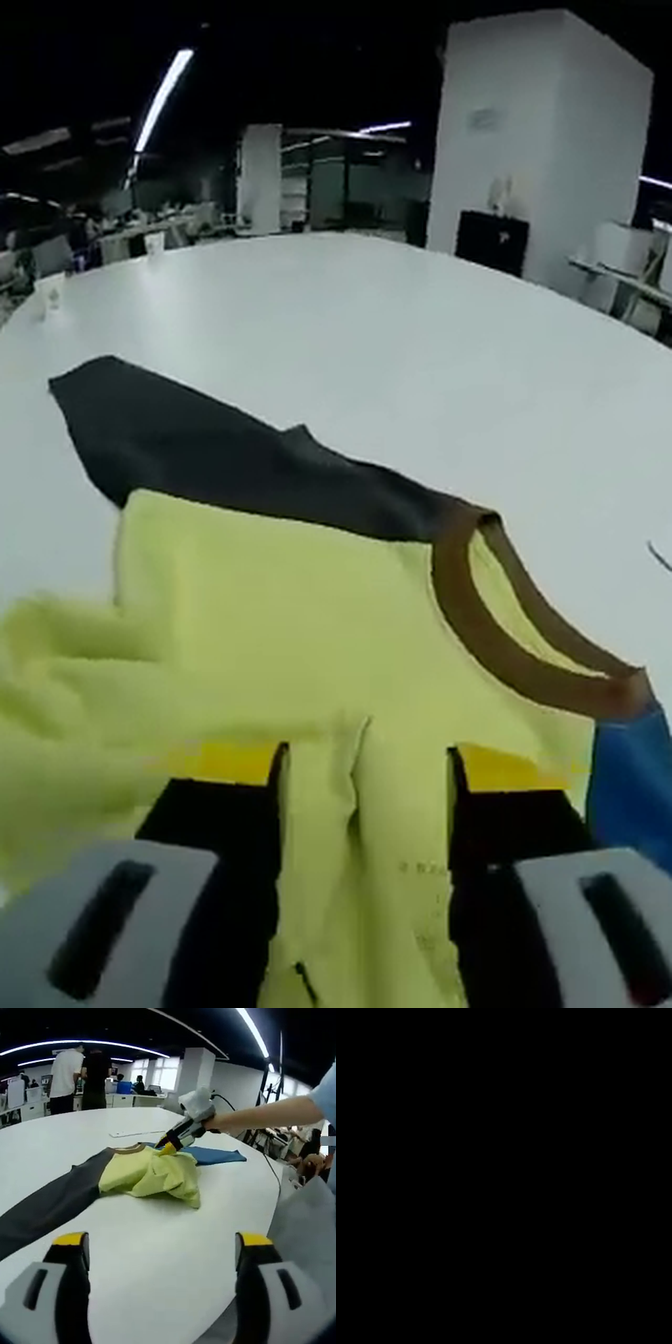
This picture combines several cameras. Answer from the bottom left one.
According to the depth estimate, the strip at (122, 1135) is 55.0 cm from the camera.
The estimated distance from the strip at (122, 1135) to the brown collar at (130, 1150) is 16.1 cm.
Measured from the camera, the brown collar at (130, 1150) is 43.0 cm away.
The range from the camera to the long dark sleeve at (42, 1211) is 19.0 cm.
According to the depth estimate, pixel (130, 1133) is 58.3 cm from the camera.
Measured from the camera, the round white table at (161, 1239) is 22.2 cm away.
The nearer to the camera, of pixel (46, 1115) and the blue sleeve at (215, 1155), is the blue sleeve at (215, 1155).
